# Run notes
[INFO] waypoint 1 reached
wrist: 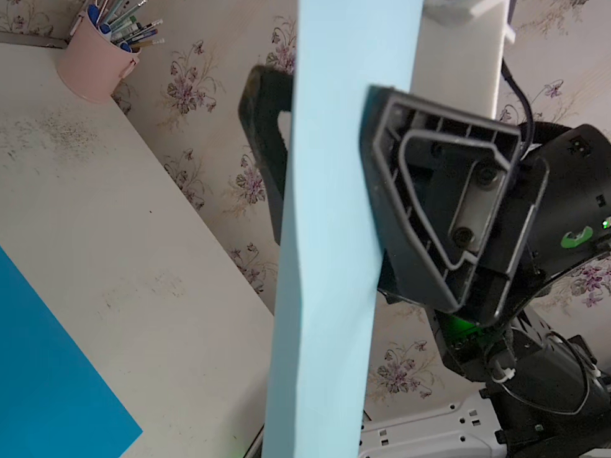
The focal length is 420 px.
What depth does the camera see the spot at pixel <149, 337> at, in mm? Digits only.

577

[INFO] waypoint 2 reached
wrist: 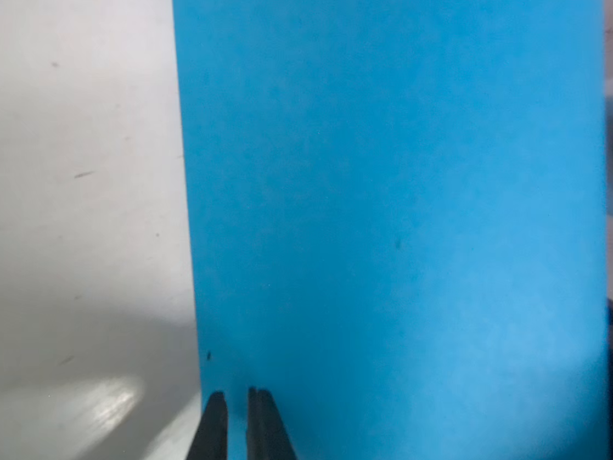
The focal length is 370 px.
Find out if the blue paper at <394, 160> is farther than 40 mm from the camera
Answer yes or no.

yes

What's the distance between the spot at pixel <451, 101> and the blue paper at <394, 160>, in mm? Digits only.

14

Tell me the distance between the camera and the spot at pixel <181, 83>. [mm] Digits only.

90

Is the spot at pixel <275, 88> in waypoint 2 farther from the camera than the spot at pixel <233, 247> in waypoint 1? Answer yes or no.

no

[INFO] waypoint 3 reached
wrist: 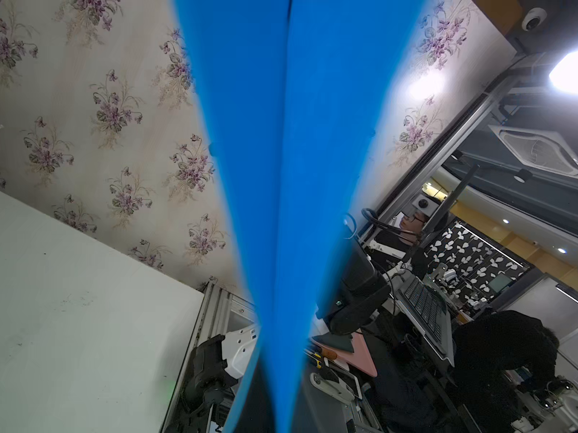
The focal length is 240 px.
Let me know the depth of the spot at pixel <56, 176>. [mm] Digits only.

615

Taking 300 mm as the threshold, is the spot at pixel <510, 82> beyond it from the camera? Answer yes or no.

yes

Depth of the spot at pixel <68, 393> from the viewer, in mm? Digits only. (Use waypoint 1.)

457

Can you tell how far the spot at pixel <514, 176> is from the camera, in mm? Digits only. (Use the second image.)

78

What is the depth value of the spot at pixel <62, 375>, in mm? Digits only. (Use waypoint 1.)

464

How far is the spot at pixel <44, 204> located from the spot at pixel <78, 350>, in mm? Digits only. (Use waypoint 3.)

436

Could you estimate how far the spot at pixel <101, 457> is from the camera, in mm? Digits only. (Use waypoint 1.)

446

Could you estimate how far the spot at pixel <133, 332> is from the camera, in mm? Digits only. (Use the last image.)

524

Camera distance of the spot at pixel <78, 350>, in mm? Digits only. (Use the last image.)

439

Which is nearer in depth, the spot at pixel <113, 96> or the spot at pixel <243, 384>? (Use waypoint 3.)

spot at pixel <243, 384>

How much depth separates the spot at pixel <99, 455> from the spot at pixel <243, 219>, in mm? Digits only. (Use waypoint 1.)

400

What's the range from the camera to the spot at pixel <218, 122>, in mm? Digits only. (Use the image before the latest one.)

87

